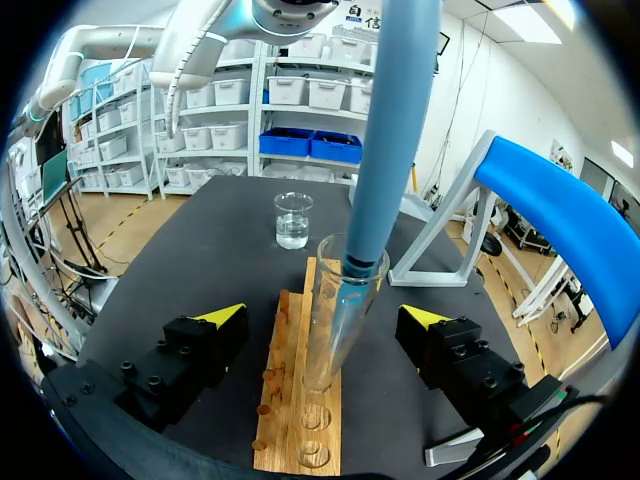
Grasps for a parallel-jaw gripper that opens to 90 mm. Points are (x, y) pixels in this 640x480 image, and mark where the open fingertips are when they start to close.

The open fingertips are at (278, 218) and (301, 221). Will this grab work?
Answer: No

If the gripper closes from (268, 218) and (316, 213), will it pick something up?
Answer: Yes

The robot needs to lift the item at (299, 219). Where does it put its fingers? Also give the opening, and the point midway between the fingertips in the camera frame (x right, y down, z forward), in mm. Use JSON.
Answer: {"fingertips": [[268, 214], [317, 216]], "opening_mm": 85, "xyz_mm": [-54, -31, 359]}

